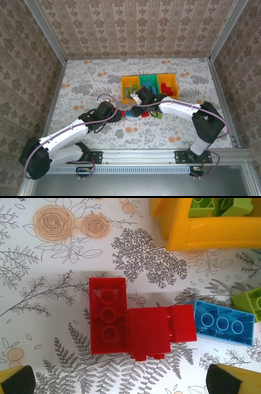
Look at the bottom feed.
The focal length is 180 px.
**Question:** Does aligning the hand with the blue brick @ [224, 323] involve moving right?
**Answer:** Yes

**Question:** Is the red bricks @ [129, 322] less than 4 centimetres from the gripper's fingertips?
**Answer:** No

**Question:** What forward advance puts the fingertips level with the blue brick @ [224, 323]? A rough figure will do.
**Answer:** Approx. 8 centimetres

